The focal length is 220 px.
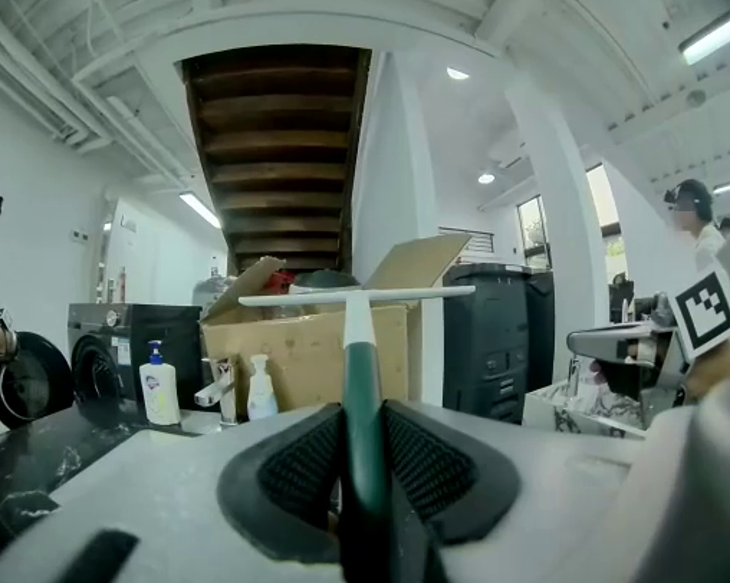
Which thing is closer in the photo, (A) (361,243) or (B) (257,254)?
(A) (361,243)

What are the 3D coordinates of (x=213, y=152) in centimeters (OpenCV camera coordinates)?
(-118.2, -111.7, 133.6)

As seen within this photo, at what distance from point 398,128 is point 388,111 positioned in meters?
0.293

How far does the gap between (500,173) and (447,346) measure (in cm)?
646.4

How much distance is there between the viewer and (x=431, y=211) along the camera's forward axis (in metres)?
0.849

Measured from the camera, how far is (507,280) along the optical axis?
1011 mm

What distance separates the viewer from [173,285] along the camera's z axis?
2.479 m

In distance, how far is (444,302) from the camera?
3.411ft

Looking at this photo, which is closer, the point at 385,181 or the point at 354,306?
the point at 354,306

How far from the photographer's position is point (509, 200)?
5764 mm

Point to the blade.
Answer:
(358,293)

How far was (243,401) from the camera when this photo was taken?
0.459m

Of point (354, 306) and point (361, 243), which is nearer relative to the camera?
point (354, 306)

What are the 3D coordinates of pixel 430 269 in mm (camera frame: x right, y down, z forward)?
(180, -62, 587)

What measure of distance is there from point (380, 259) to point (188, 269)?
322.9cm

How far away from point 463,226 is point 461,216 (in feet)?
0.996

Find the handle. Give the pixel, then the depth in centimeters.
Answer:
[361,404], 10.0 centimeters

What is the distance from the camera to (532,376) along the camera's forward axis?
1142 millimetres

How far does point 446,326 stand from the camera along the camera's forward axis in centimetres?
102.6
